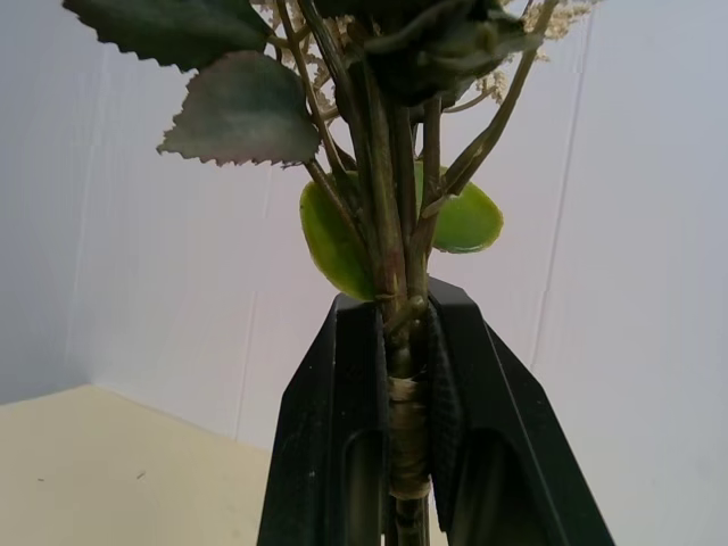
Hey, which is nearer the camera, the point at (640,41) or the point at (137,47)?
The point at (137,47)
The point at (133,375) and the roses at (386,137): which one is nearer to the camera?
The roses at (386,137)
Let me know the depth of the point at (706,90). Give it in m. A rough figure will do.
About 0.44 m
